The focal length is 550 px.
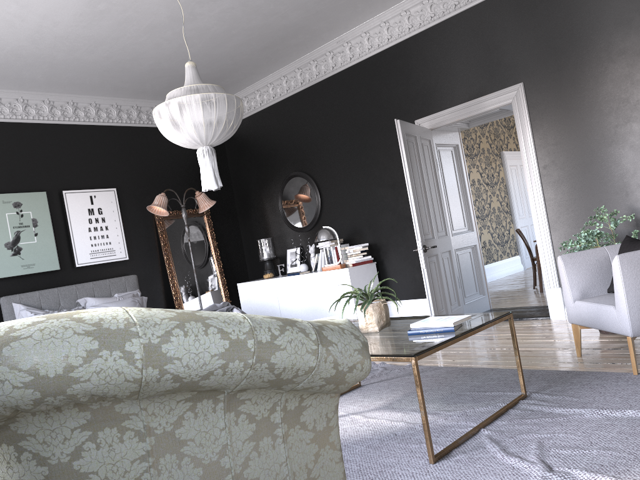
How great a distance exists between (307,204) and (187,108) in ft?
12.9

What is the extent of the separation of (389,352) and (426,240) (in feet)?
10.3

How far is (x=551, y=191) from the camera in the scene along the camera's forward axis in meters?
5.78

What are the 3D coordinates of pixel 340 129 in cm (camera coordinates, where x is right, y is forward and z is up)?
(28, 770, 169)

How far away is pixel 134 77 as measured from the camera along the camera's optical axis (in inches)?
295

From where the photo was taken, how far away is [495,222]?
36.4ft

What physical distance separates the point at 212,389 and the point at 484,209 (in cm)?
1009

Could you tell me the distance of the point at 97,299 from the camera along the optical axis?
7.37m

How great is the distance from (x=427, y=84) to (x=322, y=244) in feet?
8.27

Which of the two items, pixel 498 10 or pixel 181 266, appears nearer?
pixel 498 10

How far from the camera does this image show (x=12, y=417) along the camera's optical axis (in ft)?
4.15

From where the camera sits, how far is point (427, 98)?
6.66 meters

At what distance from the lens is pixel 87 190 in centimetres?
775

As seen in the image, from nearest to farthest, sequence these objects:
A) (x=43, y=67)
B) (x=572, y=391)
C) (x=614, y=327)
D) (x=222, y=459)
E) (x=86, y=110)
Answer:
(x=222, y=459)
(x=572, y=391)
(x=614, y=327)
(x=43, y=67)
(x=86, y=110)

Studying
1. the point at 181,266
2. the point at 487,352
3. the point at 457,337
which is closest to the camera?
the point at 457,337

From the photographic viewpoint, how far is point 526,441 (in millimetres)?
2864

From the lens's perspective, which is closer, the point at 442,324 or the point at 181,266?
the point at 442,324

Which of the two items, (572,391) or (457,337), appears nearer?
(457,337)

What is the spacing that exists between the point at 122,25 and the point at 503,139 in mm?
8417

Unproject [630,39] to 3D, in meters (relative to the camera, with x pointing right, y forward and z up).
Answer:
(2.86, 5.10, 1.95)

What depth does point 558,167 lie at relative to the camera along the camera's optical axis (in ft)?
18.7

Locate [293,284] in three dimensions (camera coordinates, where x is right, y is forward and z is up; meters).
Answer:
(-0.37, 7.80, -0.47)

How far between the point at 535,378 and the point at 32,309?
5798mm
